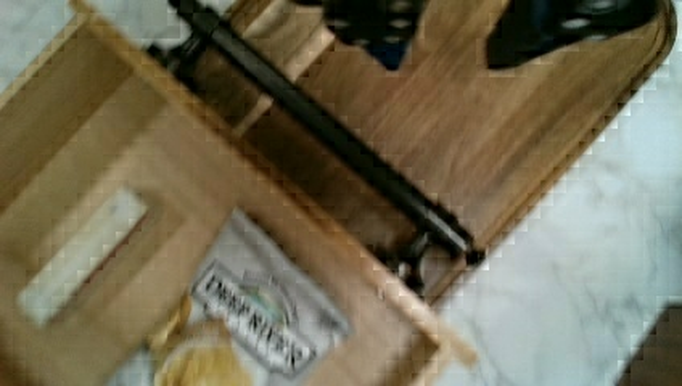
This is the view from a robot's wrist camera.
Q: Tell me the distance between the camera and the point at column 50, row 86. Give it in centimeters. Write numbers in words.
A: thirty-seven centimetres
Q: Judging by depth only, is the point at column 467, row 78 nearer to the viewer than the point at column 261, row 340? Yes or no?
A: no
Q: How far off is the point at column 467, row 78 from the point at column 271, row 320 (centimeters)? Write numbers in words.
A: twenty-six centimetres
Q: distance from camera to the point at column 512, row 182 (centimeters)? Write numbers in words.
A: forty-two centimetres
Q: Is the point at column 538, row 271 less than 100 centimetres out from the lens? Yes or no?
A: yes
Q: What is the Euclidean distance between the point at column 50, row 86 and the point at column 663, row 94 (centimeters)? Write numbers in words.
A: fifty centimetres
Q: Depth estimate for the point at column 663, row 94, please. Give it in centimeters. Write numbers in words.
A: forty-three centimetres
